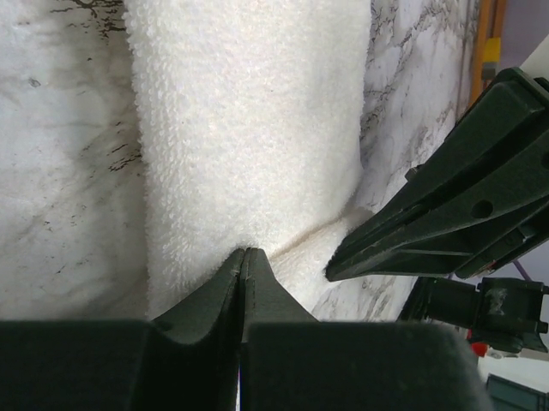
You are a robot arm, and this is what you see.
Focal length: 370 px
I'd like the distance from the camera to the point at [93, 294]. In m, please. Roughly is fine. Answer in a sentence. In camera coordinates, the point at [93, 294] has a depth of 0.10 meters.
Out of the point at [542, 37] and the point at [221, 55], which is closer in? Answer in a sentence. In the comparison between the point at [542, 37] and the point at [221, 55], the closer to the camera is the point at [221, 55].
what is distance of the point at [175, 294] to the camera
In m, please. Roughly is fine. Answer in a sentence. Along the camera's viewing axis, the point at [175, 294] is 0.12 meters out.
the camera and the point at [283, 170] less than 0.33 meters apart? Yep
